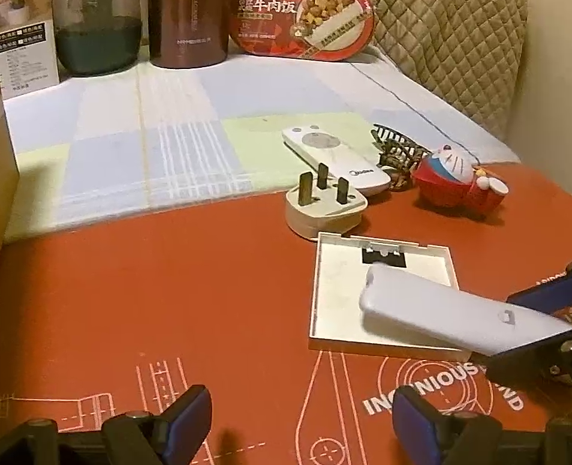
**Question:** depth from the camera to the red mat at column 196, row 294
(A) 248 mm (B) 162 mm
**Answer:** A

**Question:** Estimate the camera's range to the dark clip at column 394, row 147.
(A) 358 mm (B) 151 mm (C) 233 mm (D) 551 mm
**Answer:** A

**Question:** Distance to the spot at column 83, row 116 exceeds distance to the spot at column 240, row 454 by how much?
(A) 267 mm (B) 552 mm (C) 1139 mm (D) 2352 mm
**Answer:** A

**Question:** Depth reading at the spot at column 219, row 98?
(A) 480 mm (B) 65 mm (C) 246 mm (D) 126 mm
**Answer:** A

